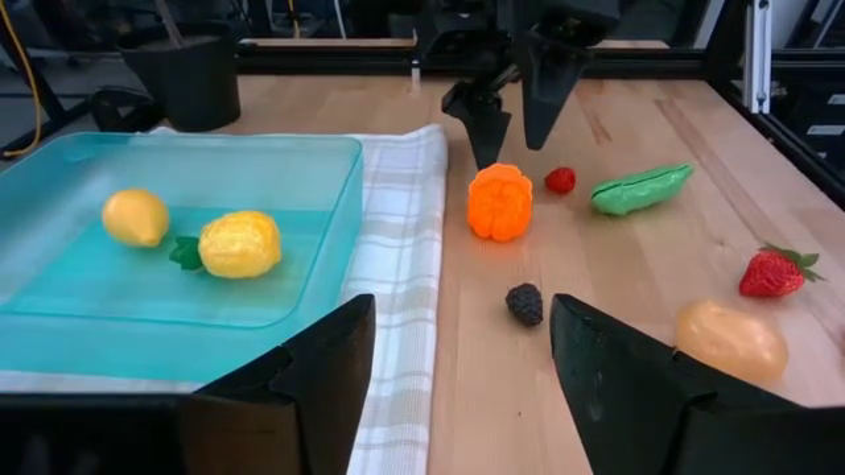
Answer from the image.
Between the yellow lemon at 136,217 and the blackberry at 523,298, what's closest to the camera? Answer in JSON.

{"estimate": "blackberry"}

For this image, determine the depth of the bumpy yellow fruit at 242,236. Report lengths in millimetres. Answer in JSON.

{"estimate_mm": 282}

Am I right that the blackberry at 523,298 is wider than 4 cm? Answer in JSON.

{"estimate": false}

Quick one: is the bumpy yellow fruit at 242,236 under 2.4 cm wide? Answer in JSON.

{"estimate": false}

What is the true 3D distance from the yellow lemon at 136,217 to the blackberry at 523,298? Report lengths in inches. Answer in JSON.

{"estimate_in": 11.2}

